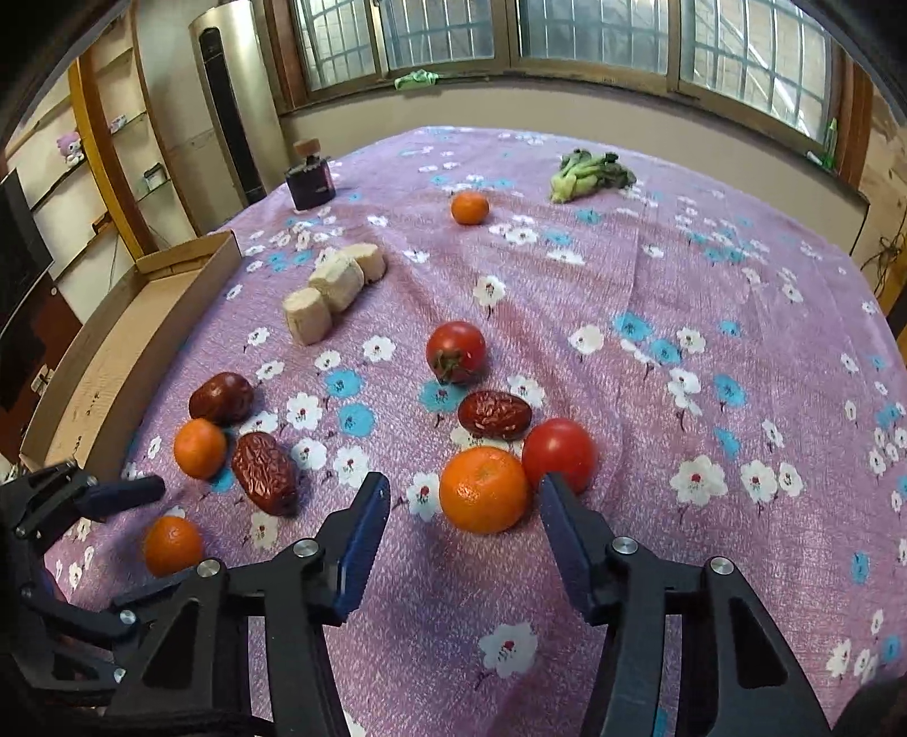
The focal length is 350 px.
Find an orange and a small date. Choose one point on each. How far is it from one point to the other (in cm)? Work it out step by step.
Orange: at (483, 492), depth ≈ 11.9 cm
Small date: at (489, 413), depth ≈ 15.0 cm
Gap across the image ≈ 2.7 cm
Depth gap = 15.0 - 11.9 = 3.1 cm
Straight-line distance = sqrt(gap across the image^2 + depth gap^2) = sqrt(2.7^2 + 3.1^2) = 4.1 cm
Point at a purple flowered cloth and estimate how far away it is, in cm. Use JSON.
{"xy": [723, 351], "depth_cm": 17.5}
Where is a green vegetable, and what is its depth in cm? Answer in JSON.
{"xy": [584, 172], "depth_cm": 30.5}
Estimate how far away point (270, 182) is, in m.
1.46
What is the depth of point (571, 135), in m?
0.94
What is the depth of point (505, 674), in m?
0.09
